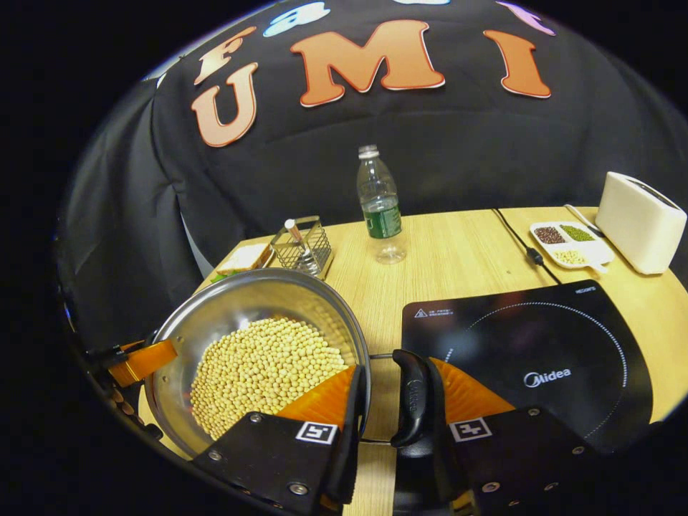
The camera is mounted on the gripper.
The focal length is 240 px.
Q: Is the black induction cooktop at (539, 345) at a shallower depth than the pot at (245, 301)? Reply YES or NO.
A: YES
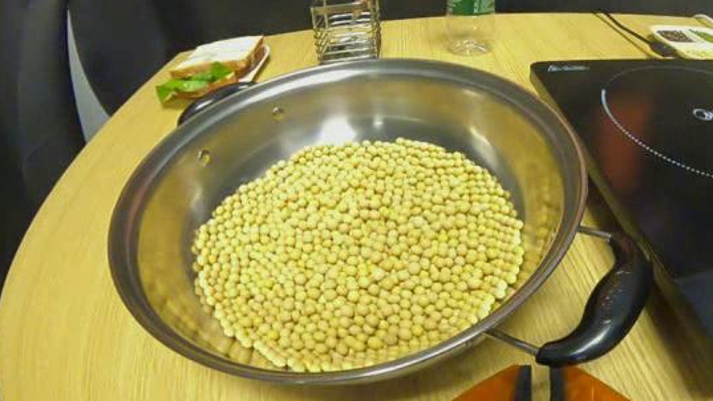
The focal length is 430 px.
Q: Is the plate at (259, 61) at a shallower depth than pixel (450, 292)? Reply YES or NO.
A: NO
